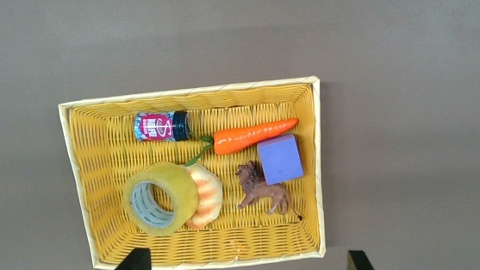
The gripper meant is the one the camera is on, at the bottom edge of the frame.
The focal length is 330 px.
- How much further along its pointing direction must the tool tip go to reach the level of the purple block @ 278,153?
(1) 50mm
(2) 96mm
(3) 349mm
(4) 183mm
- 3
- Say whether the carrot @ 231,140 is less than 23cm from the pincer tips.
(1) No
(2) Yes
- 1
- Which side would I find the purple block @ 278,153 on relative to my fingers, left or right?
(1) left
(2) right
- 2
